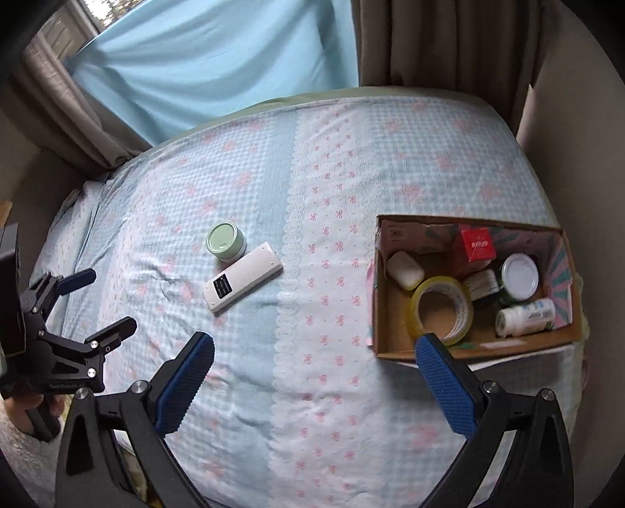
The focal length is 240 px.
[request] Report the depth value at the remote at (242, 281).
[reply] The remote at (242, 281) sits about 0.405 metres away.
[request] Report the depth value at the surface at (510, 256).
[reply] The surface at (510, 256) sits about 0.264 metres away.
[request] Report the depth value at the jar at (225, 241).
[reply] The jar at (225, 241) sits about 0.418 metres away.
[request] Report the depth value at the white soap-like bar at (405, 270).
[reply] The white soap-like bar at (405, 270) sits about 0.338 metres away.
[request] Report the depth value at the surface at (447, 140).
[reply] The surface at (447, 140) sits about 0.417 metres away.
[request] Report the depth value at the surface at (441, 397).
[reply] The surface at (441, 397) sits about 0.078 metres away.
